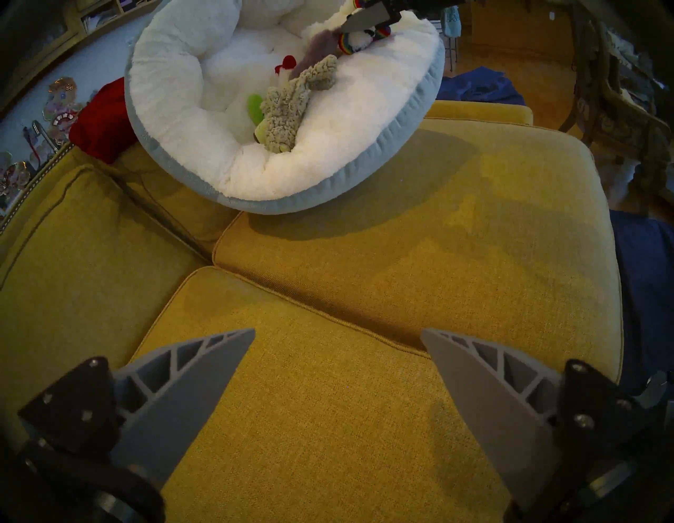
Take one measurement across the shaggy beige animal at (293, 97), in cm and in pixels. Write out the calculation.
Real size ≈ 12.0 cm
Edges: (264, 144), (314, 65)
Apparent size = √((314 − 264)² + (144 − 65)²) = 93 px
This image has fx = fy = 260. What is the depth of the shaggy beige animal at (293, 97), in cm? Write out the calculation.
Depth = focal length × real size / apparent size = 260 × 12.0 / 93 = 33.5 cm
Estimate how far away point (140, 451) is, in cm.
5.1
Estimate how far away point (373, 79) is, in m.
0.31
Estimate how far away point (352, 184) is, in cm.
35.1
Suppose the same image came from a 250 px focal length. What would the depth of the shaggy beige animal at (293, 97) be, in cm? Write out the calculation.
Depth = focal length × real size / apparent size = 250 × 12.0 / 93 = 32.3 cm
